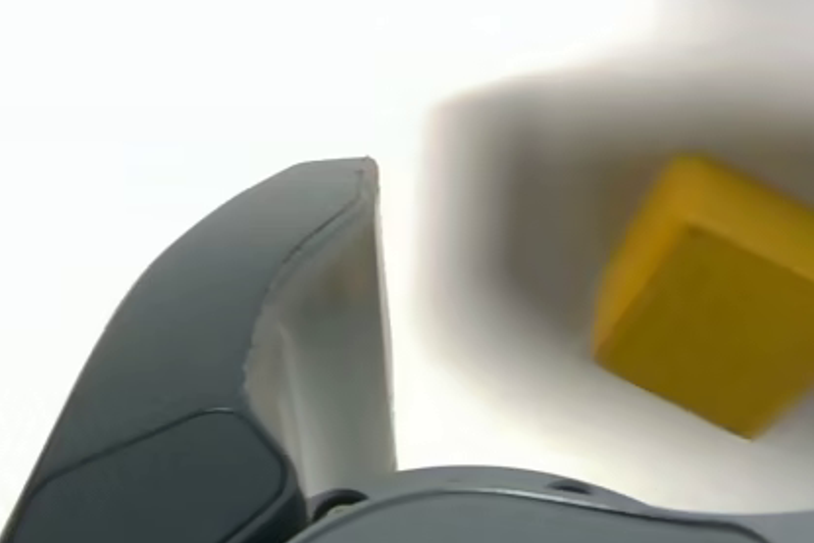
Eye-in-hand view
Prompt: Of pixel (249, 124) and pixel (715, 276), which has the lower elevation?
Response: pixel (249, 124)

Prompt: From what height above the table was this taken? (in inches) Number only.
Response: 7.2

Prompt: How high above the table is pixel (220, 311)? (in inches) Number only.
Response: 4.7

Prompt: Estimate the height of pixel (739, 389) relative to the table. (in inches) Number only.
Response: 1.7

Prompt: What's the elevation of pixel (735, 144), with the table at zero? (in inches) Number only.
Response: 0.0

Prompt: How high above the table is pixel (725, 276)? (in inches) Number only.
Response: 1.7

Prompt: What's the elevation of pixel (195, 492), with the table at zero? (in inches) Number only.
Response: 5.6

